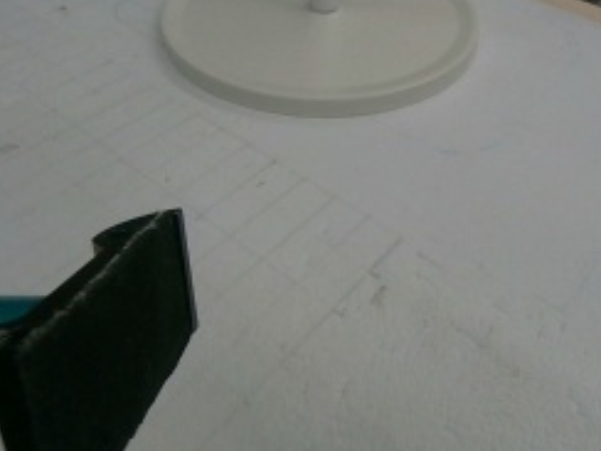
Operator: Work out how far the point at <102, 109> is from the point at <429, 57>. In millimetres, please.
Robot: About 184 millimetres.
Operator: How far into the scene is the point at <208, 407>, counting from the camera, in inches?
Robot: About 7.4 inches.
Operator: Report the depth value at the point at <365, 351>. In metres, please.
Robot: About 0.197 metres.
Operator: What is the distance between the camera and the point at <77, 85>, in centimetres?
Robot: About 32.1 centimetres.
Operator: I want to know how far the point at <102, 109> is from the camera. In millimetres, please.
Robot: About 303 millimetres.
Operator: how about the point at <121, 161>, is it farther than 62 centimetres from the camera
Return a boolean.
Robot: False
